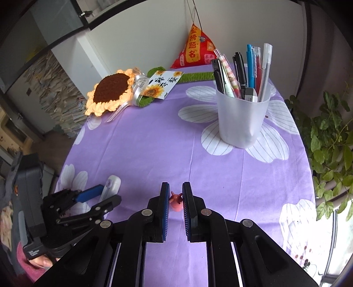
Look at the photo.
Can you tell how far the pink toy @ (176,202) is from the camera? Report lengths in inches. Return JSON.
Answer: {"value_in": 4.9}
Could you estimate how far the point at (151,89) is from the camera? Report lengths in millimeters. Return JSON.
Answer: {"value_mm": 310}
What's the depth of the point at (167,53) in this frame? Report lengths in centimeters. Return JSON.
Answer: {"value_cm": 50.9}
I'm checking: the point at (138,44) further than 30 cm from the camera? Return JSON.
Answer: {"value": true}
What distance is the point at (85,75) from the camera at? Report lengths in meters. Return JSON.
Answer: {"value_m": 0.557}
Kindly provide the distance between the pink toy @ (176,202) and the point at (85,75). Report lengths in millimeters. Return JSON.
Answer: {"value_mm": 817}
